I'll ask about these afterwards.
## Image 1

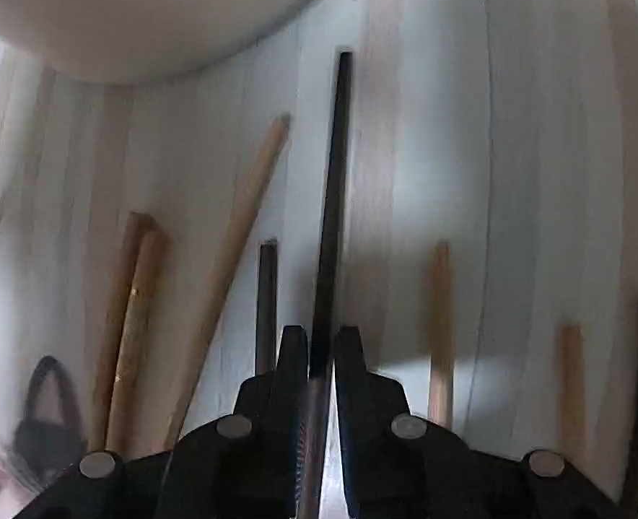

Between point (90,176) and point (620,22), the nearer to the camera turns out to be point (620,22).
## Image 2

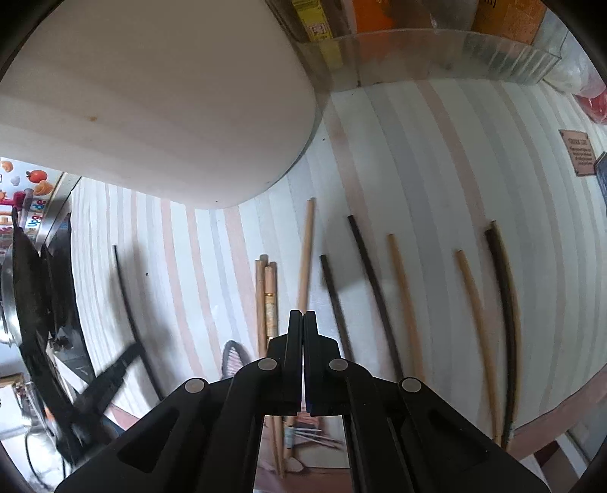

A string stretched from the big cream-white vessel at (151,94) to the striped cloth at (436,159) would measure 6.5in.
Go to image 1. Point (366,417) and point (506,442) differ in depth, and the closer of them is point (366,417).
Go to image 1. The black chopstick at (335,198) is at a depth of 5.2in.
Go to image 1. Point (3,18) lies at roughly 3.5in from the camera.
